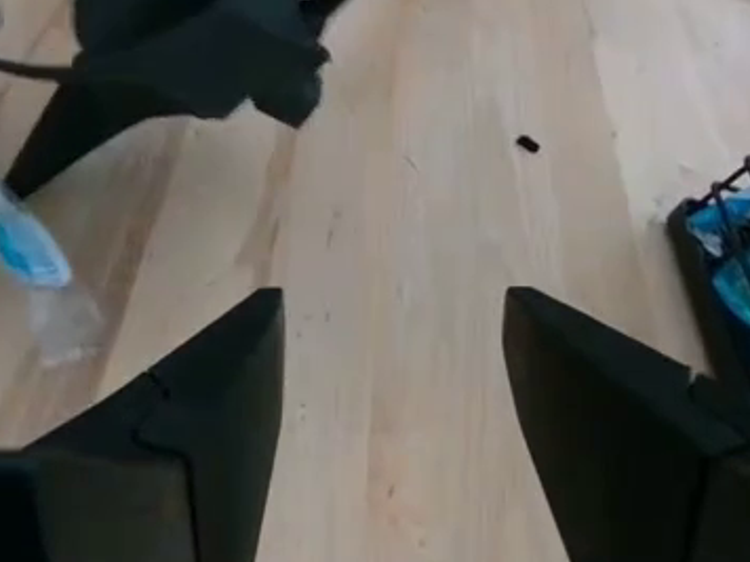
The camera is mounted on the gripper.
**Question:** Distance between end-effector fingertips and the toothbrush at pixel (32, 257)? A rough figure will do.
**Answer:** 167 millimetres

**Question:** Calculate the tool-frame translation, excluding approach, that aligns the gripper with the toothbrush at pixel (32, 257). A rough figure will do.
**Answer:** left: 113 millimetres, down: 46 millimetres

